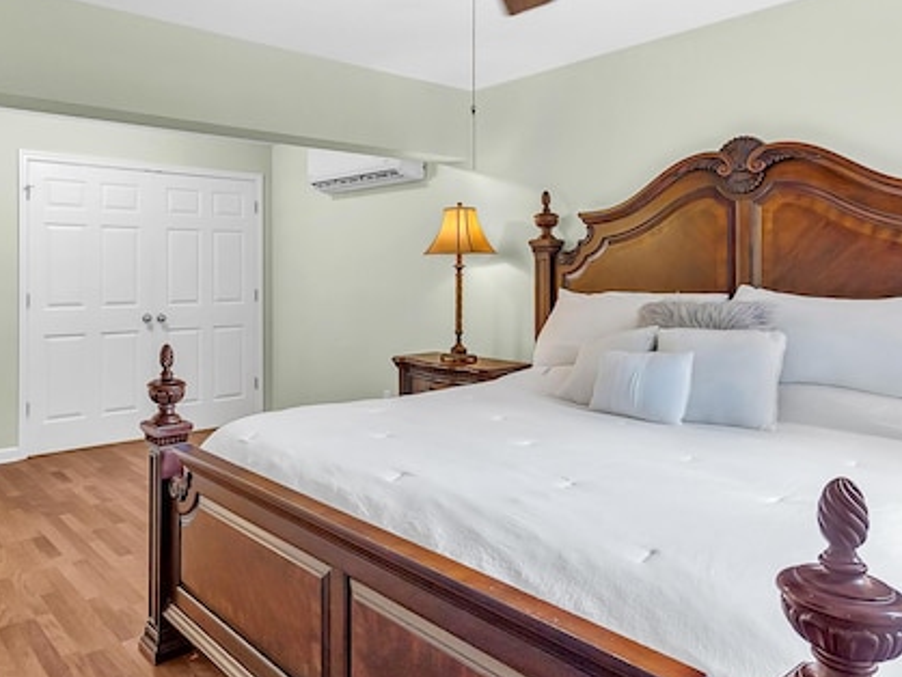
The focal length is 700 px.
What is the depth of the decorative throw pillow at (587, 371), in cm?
256.4
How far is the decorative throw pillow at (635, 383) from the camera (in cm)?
228.3
